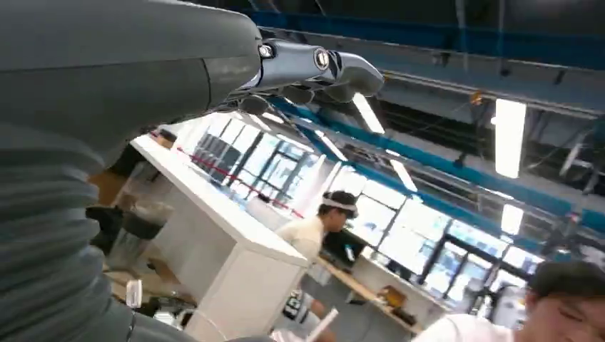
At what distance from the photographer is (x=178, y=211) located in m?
0.97

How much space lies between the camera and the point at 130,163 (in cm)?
109.4
